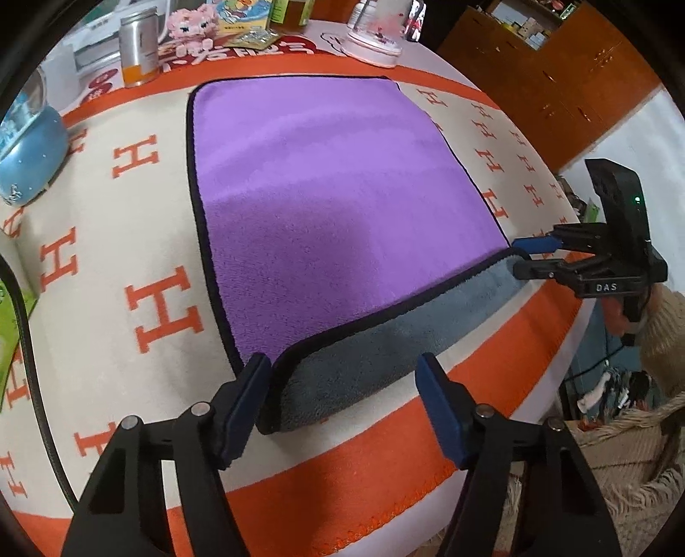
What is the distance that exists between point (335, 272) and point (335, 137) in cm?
13.7

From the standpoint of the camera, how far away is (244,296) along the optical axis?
151 mm

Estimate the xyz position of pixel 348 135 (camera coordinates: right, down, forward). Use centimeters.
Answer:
(0.7, -14.9, 22.3)

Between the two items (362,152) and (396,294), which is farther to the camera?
(362,152)

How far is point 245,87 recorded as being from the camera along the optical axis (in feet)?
0.69

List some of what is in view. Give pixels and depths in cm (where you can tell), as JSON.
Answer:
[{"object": "pink-based snow globe", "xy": [377, 38]}, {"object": "pink toy", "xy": [188, 30]}, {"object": "purple towel", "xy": [325, 205], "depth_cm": 18.8}, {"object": "grey underside strip", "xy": [377, 355], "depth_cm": 14.9}, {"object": "blue snow globe", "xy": [30, 145]}, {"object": "silver tin", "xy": [139, 51]}]

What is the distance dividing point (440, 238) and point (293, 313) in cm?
14.3

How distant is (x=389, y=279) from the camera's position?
18.5 cm

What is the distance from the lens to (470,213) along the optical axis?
0.25 meters

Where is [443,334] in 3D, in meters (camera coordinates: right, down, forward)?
(0.070, 0.030, 0.170)

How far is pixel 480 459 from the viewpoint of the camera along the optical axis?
0.168 ft

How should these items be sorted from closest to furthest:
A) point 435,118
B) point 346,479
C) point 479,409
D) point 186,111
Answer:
point 479,409
point 346,479
point 186,111
point 435,118

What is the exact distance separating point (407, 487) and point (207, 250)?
21.2 cm

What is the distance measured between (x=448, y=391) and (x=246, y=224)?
6.01 inches

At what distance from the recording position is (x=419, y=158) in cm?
24.8

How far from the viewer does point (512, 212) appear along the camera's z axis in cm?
29.1

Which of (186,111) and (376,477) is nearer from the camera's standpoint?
(376,477)

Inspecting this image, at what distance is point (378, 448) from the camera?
0.488 ft
